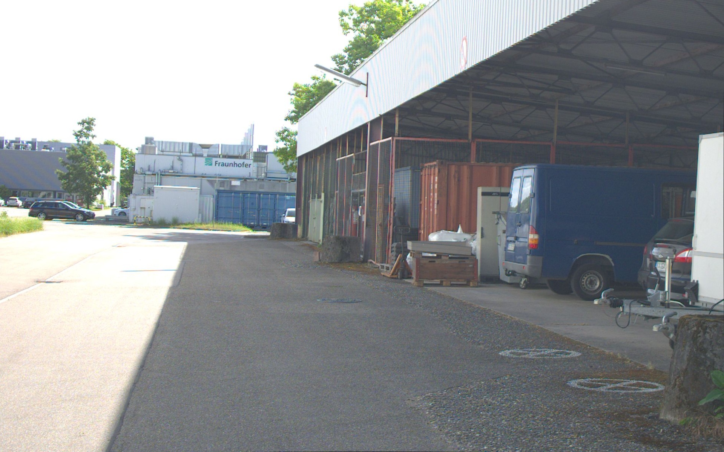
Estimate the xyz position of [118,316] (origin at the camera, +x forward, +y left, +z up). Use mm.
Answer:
(17378, 3243, -1274)

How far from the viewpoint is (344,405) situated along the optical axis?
33.1 ft

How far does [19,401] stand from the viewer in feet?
32.8

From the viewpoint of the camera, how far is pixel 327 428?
894 centimetres

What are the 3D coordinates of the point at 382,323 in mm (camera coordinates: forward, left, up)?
(16910, -300, -1332)

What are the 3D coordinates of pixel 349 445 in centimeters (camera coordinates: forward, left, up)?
(833, 7, -144)

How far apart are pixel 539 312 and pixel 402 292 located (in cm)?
479

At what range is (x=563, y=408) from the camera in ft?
32.5

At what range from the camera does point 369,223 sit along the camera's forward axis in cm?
3961

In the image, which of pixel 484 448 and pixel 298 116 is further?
pixel 298 116

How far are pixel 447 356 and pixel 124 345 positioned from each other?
3493mm

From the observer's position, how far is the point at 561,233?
71.0ft

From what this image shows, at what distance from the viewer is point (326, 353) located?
13.4 meters

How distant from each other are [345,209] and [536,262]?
82.4 ft

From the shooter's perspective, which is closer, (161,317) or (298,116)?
(161,317)

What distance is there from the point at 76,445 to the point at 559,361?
6179 millimetres

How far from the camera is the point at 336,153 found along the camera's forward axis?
5151 centimetres

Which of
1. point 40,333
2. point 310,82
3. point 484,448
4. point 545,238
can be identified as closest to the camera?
point 484,448

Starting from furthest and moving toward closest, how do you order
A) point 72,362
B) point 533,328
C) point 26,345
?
point 533,328
point 26,345
point 72,362

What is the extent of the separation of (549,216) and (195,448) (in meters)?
14.2

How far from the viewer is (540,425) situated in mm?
9101

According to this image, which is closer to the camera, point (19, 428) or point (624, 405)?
point (19, 428)

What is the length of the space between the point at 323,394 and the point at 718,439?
3.45 meters
